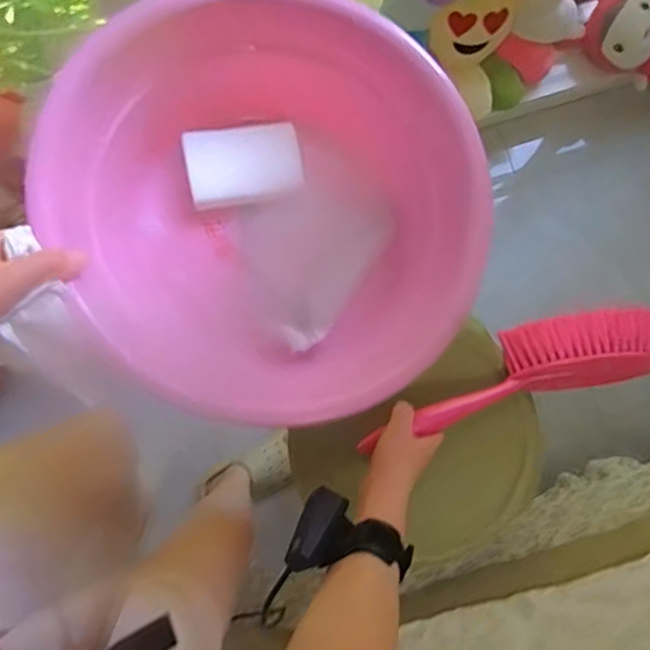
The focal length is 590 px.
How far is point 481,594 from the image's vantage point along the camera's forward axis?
0.760m

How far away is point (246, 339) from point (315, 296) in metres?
0.081

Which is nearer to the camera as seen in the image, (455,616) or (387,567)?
(387,567)

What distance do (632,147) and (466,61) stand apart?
3.421 ft

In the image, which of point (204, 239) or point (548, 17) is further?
point (548, 17)

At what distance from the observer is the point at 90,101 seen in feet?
1.577

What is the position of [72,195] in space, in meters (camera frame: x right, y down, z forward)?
(-0.195, -0.100, 0.479)

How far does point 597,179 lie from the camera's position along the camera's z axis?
1960mm

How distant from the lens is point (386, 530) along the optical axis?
51.0cm

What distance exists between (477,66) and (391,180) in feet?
2.339

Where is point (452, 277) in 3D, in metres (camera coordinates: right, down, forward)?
(0.108, -0.040, 0.492)

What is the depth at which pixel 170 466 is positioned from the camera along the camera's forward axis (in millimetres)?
1200

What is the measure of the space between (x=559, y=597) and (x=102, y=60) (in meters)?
0.769

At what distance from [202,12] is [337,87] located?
130 millimetres

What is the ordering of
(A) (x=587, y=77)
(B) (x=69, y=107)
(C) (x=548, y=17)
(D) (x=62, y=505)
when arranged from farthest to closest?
(A) (x=587, y=77) → (C) (x=548, y=17) → (D) (x=62, y=505) → (B) (x=69, y=107)

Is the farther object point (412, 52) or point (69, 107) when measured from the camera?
point (412, 52)

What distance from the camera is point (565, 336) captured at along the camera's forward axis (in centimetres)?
67.0

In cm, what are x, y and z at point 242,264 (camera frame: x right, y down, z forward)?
(-8.2, -6.1, 60.3)

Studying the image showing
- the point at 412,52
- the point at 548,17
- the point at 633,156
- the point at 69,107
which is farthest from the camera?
the point at 633,156

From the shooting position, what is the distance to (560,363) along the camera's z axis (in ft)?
2.132

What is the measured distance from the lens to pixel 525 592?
74.9 cm

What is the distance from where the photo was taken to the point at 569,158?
198.6 centimetres

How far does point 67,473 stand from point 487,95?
996 mm
